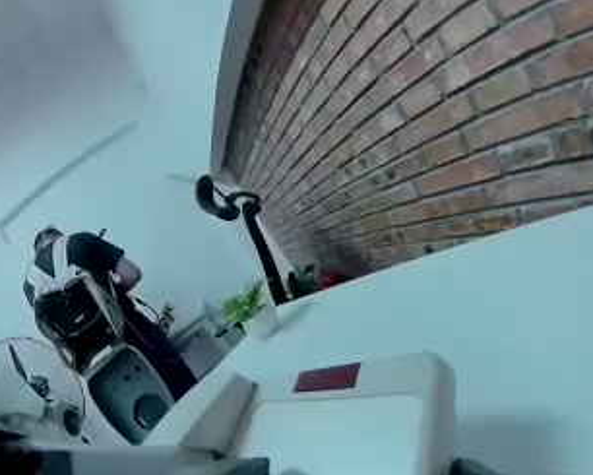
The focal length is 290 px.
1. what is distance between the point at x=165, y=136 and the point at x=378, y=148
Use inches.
Approximately 74.6 inches
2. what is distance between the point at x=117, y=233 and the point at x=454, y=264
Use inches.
Approximately 86.0 inches
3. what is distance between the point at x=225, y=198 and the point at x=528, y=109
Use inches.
Approximately 39.3 inches
